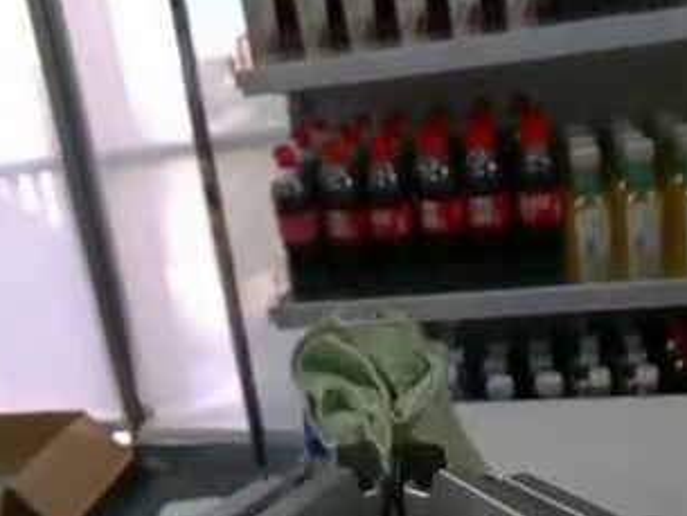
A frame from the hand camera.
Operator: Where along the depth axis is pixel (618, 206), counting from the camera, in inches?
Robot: Approximately 41.4 in.
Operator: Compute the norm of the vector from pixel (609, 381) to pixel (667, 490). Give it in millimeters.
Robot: Just about 654 mm.
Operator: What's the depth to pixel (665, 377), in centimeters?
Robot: 113.1 cm, roughly.
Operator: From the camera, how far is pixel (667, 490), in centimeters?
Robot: About 49.5 cm.
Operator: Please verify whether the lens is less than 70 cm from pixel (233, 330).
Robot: no
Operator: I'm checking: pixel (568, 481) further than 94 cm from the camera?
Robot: no
